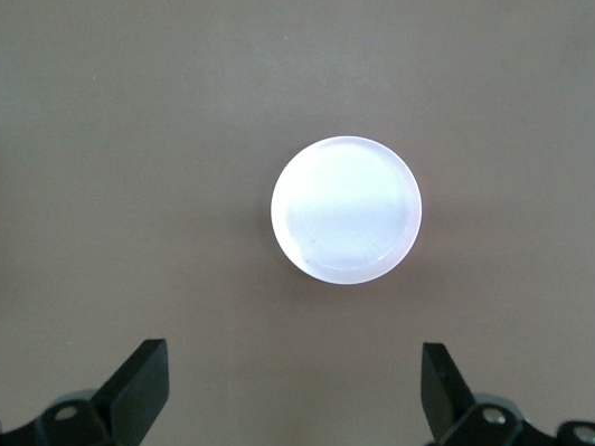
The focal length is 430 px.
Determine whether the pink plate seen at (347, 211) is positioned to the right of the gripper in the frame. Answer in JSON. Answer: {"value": true}
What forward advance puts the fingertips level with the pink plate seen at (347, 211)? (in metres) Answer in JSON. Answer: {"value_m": 0.379}
